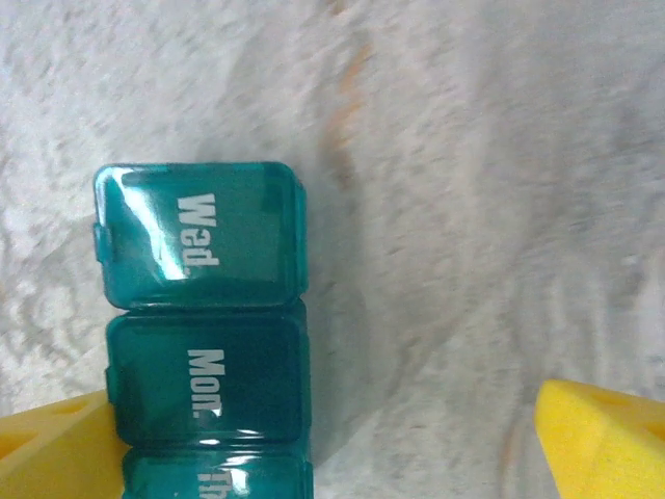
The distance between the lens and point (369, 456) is 10.9cm.
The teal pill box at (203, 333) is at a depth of 8.3cm.
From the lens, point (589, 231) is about 9.9cm away.
